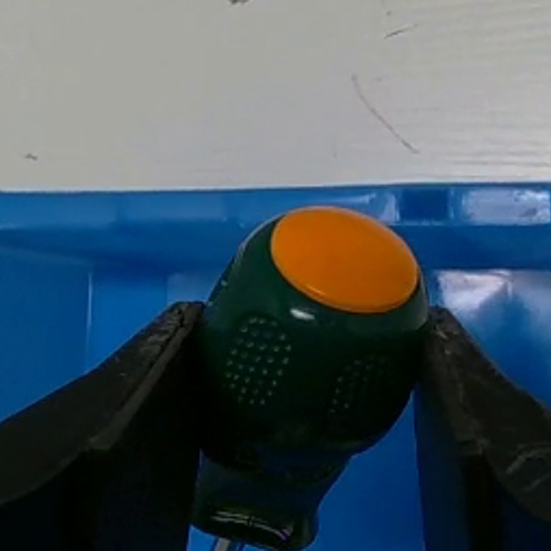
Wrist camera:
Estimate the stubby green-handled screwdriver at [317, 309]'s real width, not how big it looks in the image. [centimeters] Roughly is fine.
3
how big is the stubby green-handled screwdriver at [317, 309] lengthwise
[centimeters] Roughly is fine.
6
